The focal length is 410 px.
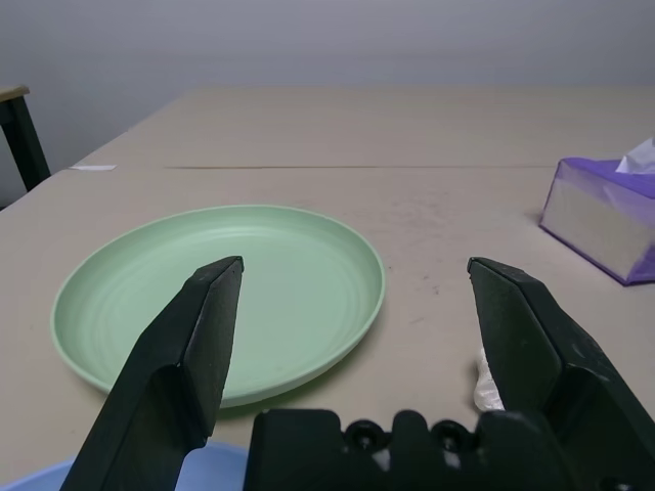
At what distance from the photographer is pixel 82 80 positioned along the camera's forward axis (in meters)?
1.237

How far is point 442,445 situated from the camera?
0.198ft

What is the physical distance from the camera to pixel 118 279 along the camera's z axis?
27.4cm

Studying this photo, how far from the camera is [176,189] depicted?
44.2 cm

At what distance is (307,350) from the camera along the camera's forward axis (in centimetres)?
22.0

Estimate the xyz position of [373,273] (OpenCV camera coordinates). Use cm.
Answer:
(2.9, 1.9, 26.0)

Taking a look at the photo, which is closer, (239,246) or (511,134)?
(239,246)

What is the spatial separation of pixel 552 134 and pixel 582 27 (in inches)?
25.06

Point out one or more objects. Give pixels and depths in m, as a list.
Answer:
- green plate (297, 292): 0.267 m

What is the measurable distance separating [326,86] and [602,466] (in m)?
1.071

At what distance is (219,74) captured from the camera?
117.6 cm

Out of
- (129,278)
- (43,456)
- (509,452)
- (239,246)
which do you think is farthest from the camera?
(239,246)

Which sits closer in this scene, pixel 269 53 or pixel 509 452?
pixel 509 452

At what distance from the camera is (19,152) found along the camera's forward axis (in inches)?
40.25

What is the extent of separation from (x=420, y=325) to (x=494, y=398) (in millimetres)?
63

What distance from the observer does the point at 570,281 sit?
0.286 meters

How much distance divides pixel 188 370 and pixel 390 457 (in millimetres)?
43

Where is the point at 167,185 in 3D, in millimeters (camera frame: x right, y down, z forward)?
(-182, -66, 454)
